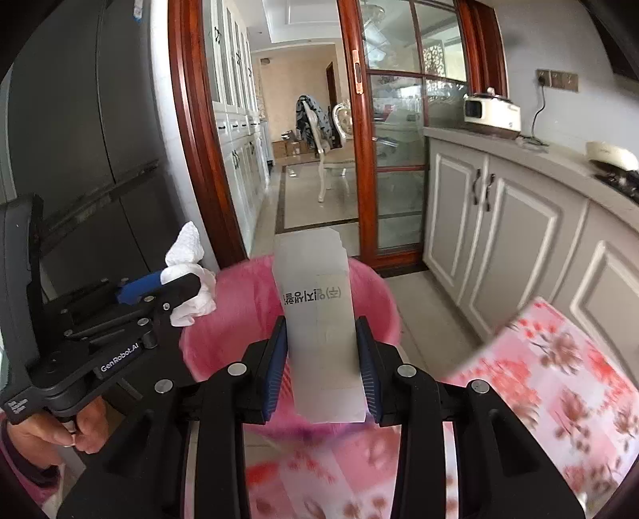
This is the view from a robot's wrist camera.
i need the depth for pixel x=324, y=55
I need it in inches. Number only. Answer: 144.7
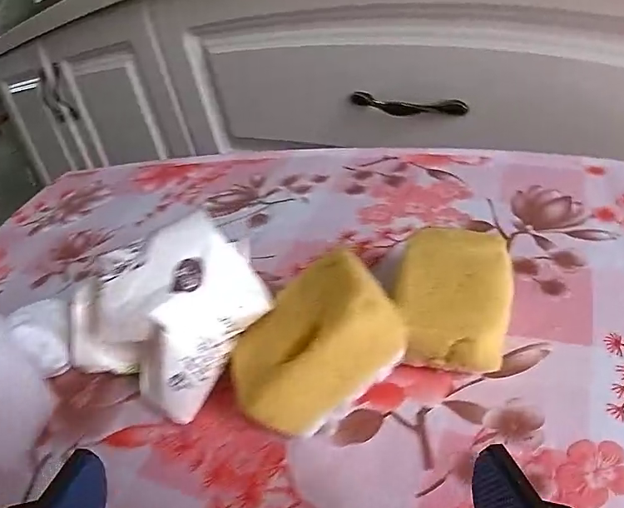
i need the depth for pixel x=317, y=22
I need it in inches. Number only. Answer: 19.6
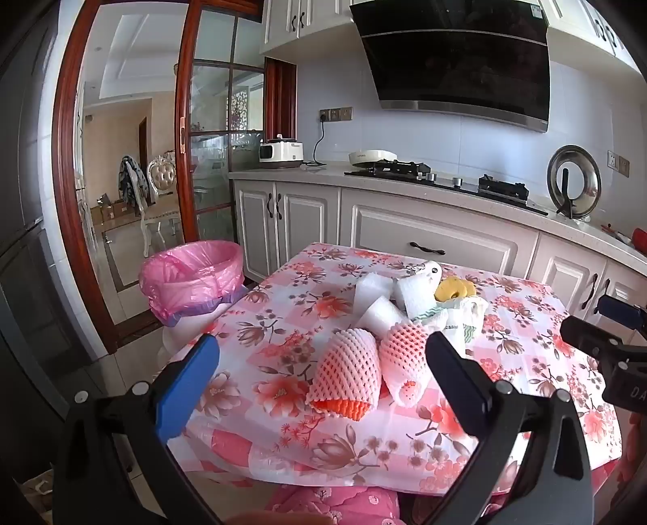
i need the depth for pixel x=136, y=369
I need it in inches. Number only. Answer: 36.3
